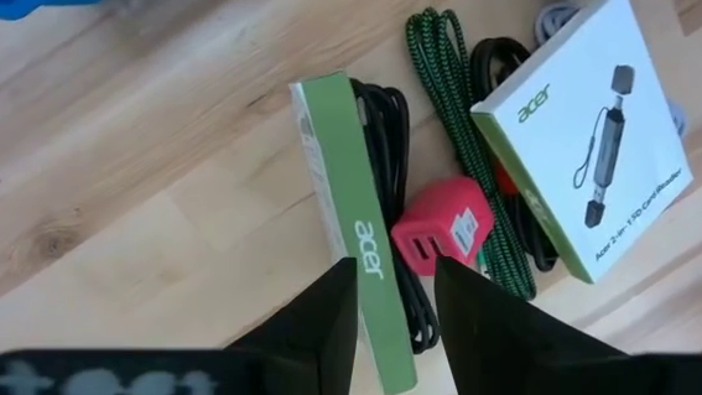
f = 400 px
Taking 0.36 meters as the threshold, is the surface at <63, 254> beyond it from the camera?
nope

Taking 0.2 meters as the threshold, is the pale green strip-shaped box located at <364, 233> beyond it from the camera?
nope

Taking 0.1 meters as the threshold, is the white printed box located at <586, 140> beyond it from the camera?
yep

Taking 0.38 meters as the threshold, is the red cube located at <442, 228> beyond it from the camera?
nope

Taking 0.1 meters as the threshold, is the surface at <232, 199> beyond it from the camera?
yep

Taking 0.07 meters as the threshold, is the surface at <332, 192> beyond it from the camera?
yep

